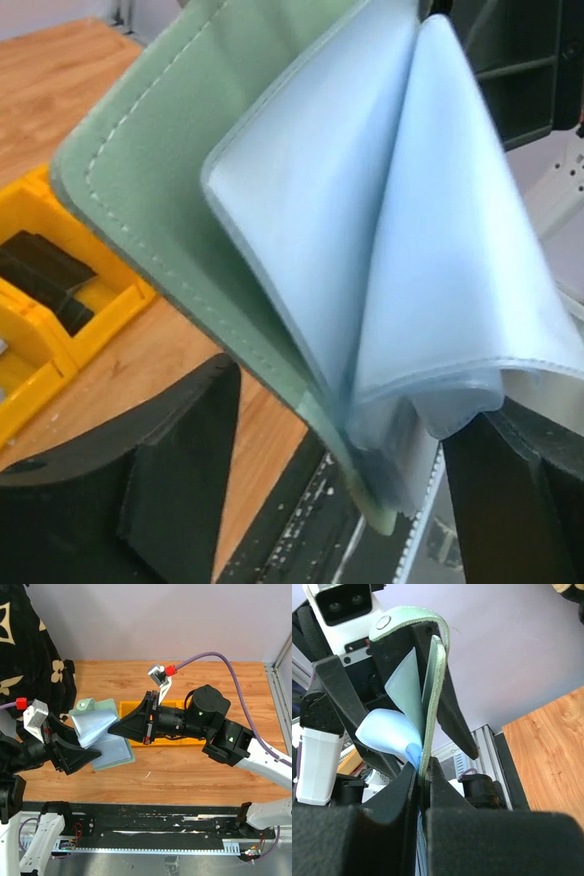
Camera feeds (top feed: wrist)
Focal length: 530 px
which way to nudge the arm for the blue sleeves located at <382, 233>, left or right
For the blue sleeves located at <382, 233>, it's right.
